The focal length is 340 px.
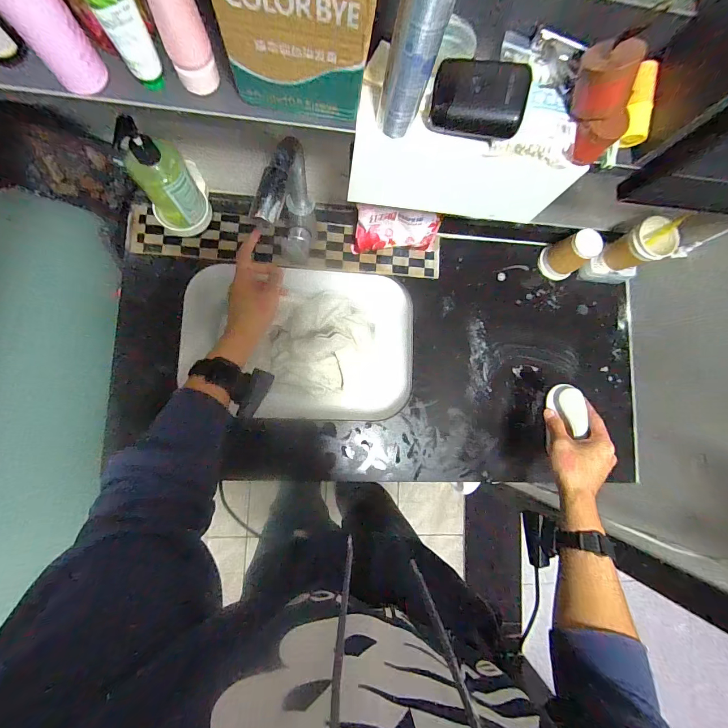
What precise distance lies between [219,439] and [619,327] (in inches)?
32.53

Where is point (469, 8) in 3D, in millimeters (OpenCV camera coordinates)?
(96, -322, 305)

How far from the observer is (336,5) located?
0.694 ft

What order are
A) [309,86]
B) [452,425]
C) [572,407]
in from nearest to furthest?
[309,86], [572,407], [452,425]

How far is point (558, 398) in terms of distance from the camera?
0.55 m

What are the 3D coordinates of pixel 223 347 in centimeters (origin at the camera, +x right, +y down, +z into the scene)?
(-19.5, -2.2, 46.6)

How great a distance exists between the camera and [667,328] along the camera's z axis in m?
0.68

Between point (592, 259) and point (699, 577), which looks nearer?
point (699, 577)

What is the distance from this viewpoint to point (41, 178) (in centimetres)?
46.4

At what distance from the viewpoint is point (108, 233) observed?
1.940 ft

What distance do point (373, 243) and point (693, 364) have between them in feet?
2.11

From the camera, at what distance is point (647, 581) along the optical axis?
649 mm

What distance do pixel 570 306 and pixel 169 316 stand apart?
2.655 ft

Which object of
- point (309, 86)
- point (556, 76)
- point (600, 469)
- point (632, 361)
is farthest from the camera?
point (632, 361)

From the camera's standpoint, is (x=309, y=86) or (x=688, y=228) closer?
(x=309, y=86)

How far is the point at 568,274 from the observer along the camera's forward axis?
27.91 inches

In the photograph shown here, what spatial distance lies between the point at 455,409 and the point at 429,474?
0.14m

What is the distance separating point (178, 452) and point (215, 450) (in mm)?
50

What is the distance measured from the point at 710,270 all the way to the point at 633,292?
0.14 meters

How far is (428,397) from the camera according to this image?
659 millimetres

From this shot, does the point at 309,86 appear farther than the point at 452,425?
No

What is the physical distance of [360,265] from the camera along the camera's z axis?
670 mm

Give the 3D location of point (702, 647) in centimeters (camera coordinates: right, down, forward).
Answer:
(56.0, 47.0, 55.7)
